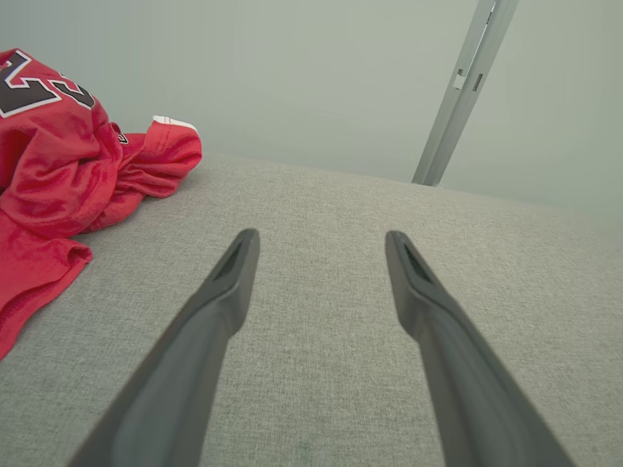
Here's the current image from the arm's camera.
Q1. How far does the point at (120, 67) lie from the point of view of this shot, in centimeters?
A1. 62.5

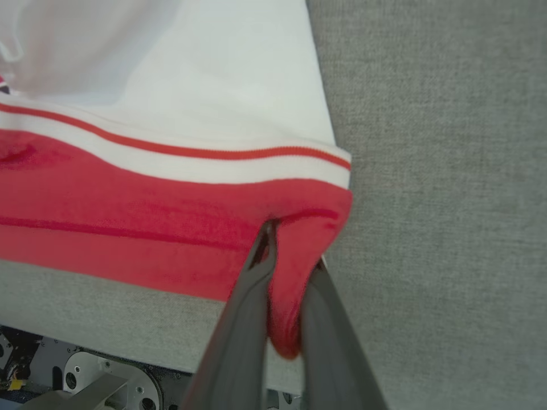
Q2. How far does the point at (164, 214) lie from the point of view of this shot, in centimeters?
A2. 12.4

